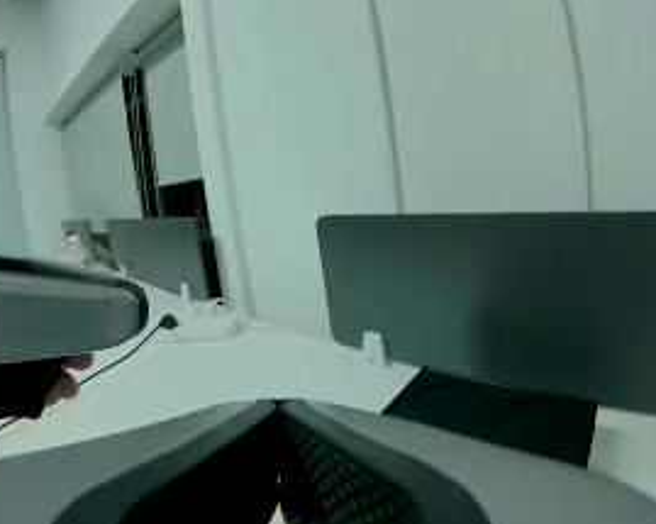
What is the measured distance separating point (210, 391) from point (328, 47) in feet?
2.164

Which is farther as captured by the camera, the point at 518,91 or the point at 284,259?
the point at 284,259

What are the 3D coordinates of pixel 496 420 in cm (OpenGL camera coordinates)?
(16.7, -15.7, -34.4)

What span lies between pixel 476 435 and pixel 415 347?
9.27 inches

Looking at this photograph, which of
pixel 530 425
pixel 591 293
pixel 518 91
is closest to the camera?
pixel 530 425

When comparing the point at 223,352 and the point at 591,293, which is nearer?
the point at 591,293

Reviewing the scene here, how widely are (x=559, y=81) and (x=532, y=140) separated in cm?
8.9

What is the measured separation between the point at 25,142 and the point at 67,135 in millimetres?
333

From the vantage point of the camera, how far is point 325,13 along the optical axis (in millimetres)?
613

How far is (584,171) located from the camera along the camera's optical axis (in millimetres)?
451

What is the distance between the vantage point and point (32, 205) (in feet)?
7.193

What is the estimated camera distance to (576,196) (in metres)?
0.467

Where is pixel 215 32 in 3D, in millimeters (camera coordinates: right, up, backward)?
(-278, 588, -807)

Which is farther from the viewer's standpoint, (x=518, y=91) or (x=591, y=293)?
(x=518, y=91)

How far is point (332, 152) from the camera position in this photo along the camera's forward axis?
2.294ft

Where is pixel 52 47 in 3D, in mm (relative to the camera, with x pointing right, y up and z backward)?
(-1842, 1435, -1819)

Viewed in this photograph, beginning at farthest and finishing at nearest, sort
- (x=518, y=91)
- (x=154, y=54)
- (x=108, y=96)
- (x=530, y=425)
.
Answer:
(x=108, y=96) > (x=154, y=54) > (x=518, y=91) > (x=530, y=425)

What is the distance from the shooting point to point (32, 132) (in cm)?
211.1

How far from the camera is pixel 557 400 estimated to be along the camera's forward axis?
34.6 cm

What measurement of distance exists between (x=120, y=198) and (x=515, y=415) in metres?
1.969

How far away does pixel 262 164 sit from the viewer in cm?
83.0

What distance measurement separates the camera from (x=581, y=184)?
1.503 ft

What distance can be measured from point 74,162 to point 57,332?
277.2cm
